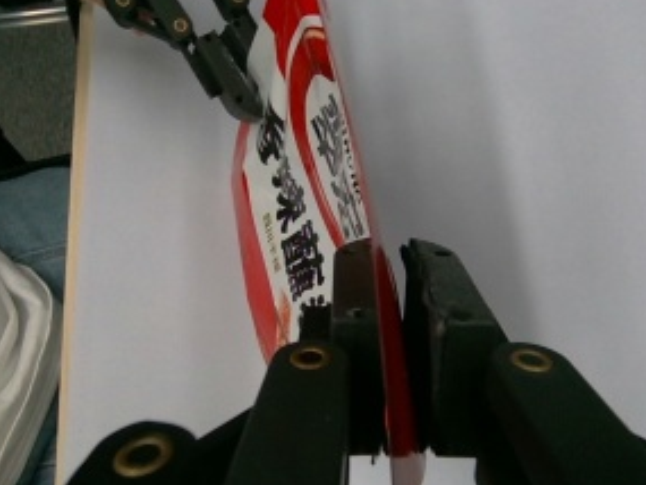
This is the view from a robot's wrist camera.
Prompt: Estimate the distance from the camera to point <554, 300>. Reply in plain English.
Response: From the viewpoint of this photo, point <554, 300> is 263 mm away.

Prompt: What's the depth of point <640, 379> in this frame? Reply in plain English.
Response: The camera is separated from point <640, 379> by 249 mm.

Prompt: For my depth test, please say which of point <141, 50> and point <255, 356> is the farther object. Reply in plain English.
Response: Of the pair point <141, 50> and point <255, 356>, the one farther out is point <141, 50>.

Prompt: Point <368, 143> — depth? Reply in plain English.
Response: The range from the camera to point <368, 143> is 302 mm.

Prompt: Depth reading at point <585, 137>? Reply in plain English.
Response: Seen from the camera, point <585, 137> lies at a depth of 289 mm.

Prompt: Camera distance of point <397, 84>? Reply in plain English.
Response: The distance from the camera to point <397, 84> comes out to 313 mm.

Prompt: Give an estimate of the distance between point <368, 143> and point <397, 84>. Reply in plain English.
Response: As the crow flies, point <368, 143> to point <397, 84> is 46 mm.

